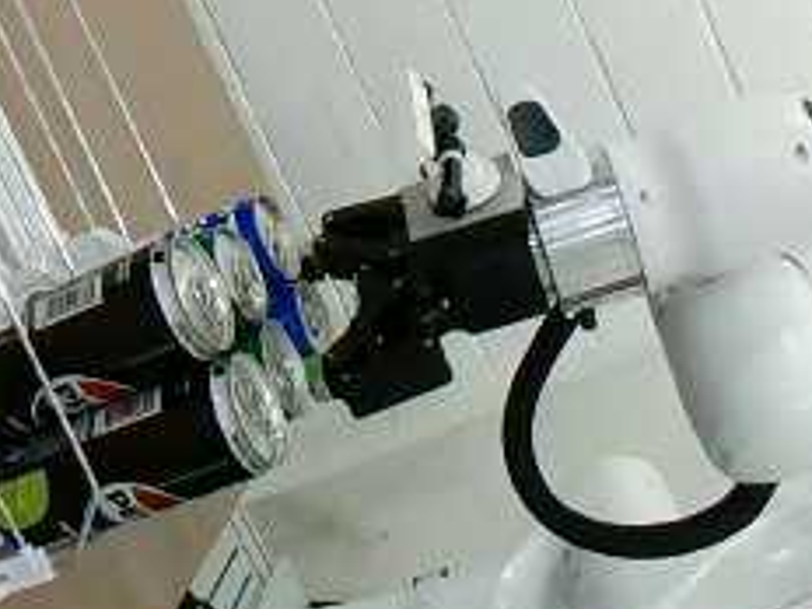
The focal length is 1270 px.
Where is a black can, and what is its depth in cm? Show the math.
Position in the image: (120, 330)
Edges: (54, 293), (105, 405)
Size in the image = √((105 − 54)² + (405 − 293)²) = 123 px
Physical size ≈ 5.2 cm
Depth = focal length × physical size / size in the image = 1270 × 5.2 / 123 = 53.7 cm
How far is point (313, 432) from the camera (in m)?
2.326
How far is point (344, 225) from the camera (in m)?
0.743
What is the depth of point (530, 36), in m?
2.008
